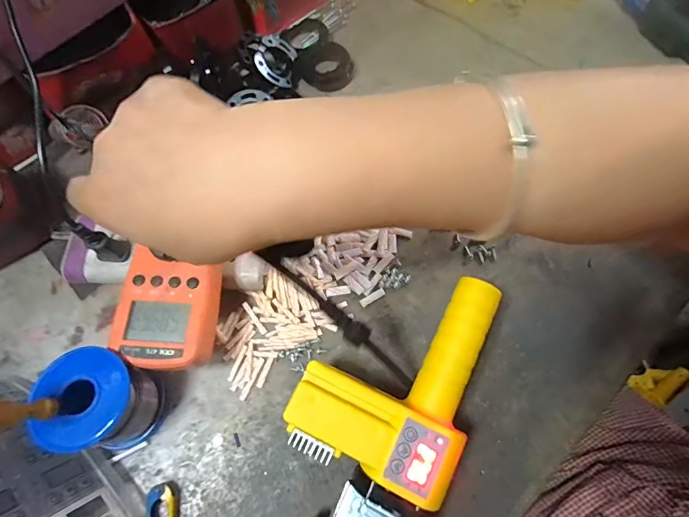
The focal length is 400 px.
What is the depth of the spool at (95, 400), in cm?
29.2
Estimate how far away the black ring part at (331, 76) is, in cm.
45.3
